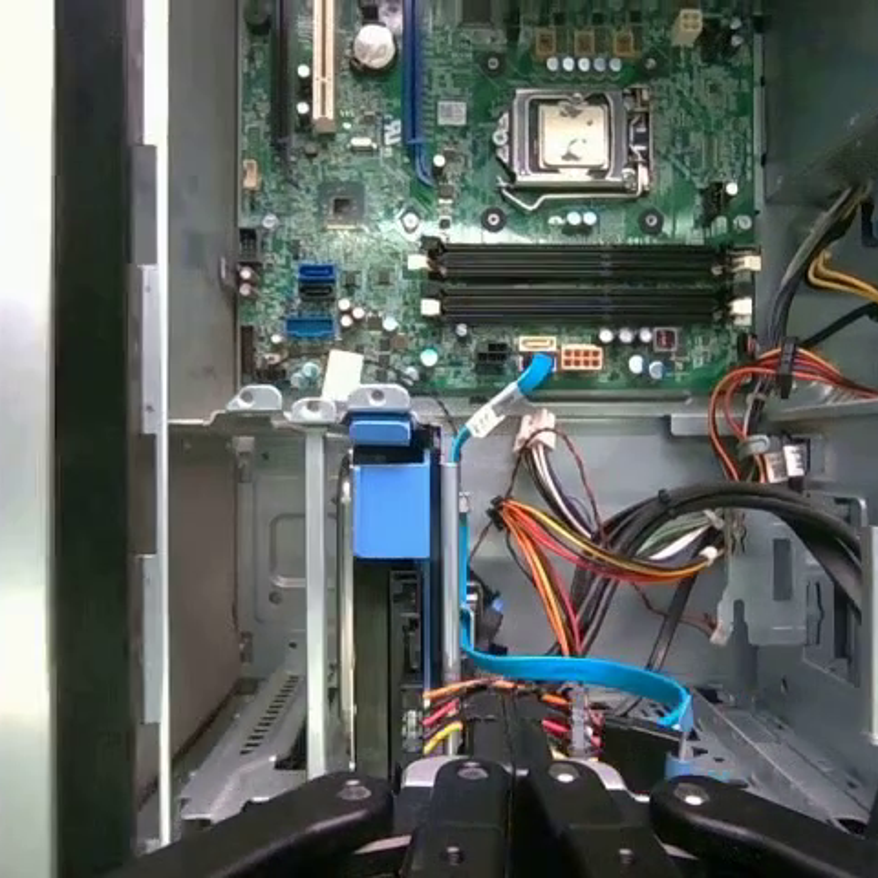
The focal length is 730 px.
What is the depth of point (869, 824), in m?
0.22
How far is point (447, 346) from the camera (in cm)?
34.6
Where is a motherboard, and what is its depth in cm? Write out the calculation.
Position in the image: (487, 183)
Edges: (240, 197), (754, 197)
Size in the image = 754 - 240 = 514 px
Real size: about 24.9 cm
Depth = focal length * real size / size in the image = 730 * 24.9 / 514 = 35.4 cm
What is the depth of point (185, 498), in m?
0.28
